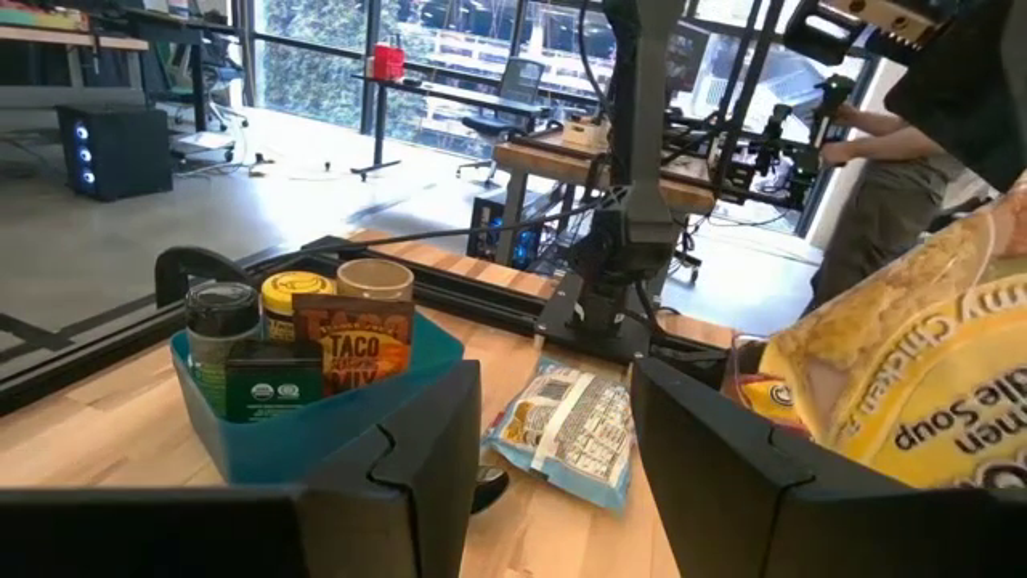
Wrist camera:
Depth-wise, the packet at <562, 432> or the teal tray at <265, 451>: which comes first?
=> the teal tray
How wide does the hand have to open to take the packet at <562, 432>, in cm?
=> 10.0 cm
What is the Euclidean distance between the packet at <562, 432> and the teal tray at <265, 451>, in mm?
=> 202 mm
